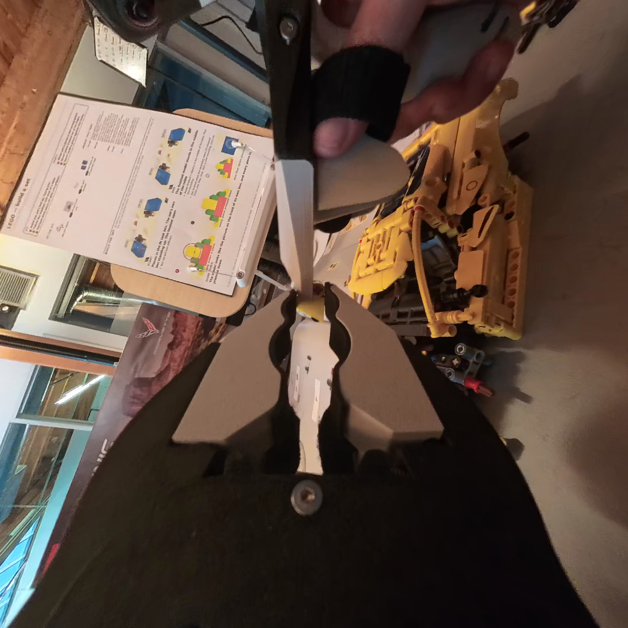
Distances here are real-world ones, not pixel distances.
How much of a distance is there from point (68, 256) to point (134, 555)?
4317 mm

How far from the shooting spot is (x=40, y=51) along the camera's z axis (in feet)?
9.621

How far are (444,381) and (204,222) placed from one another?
465 millimetres

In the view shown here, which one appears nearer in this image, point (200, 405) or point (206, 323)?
point (200, 405)

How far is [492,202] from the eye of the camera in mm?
154

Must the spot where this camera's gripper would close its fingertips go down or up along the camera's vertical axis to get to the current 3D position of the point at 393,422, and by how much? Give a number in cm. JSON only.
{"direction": "down", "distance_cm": 4.2}

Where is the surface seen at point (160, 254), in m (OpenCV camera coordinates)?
(-0.258, -0.099, 0.443)

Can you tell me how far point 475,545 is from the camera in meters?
0.044

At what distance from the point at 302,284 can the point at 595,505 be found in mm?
156

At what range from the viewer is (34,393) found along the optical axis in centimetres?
314.9

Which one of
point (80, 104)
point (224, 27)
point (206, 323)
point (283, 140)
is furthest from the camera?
point (224, 27)

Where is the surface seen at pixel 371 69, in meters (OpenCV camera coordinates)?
(0.020, -0.087, 0.094)

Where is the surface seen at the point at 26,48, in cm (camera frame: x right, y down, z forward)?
(-314.7, -290.7, 288.5)

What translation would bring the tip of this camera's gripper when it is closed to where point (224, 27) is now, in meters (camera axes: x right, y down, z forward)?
(-1.278, -4.057, 3.598)

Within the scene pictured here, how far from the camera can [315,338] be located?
367 mm

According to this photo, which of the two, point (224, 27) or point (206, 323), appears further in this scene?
point (224, 27)

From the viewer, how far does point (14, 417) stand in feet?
9.602

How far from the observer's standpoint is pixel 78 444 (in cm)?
330.7

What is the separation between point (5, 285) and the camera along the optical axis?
2868mm

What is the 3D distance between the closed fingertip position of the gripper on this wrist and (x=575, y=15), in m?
0.261

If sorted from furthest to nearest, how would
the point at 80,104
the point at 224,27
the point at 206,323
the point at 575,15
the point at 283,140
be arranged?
the point at 224,27, the point at 80,104, the point at 206,323, the point at 575,15, the point at 283,140

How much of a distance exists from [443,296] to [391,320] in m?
0.048

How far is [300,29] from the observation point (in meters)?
0.087

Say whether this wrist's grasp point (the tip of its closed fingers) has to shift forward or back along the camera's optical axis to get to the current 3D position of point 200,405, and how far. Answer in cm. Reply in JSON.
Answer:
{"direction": "back", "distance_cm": 8.1}

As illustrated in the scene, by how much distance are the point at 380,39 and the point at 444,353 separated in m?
0.160

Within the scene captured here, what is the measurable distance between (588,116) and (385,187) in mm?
146

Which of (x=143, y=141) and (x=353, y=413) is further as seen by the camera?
(x=143, y=141)
